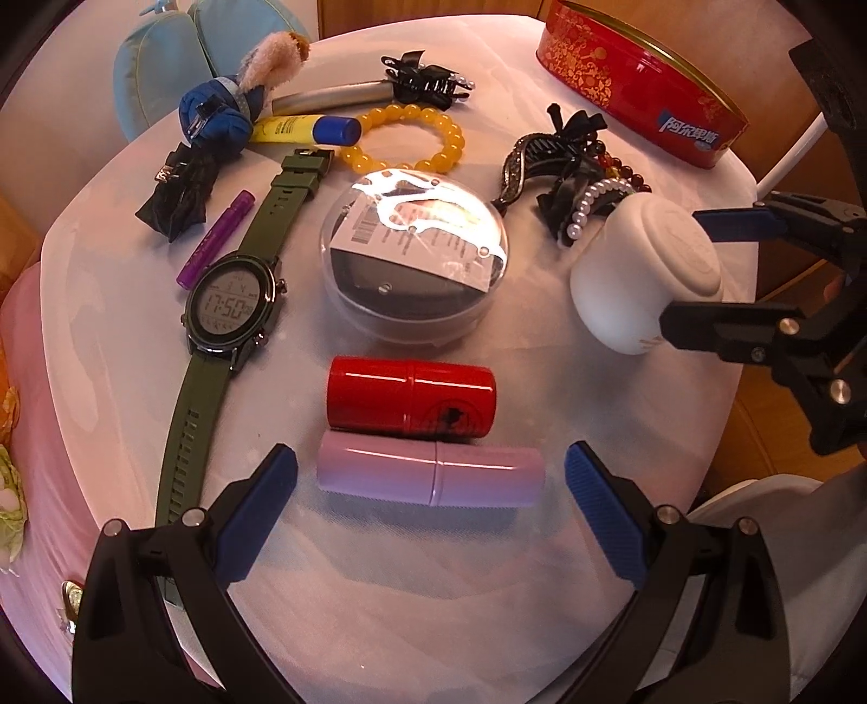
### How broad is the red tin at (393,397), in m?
That'd be about 0.025 m.

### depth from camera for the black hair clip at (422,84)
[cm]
Approximately 16.8 cm.

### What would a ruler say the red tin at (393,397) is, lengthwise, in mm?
It's about 54 mm long.

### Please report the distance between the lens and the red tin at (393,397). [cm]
Close to 10.3 cm.

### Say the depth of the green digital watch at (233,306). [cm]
It's roughly 11.8 cm from the lens.

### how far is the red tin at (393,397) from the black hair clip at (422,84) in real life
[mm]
Looks like 206 mm.

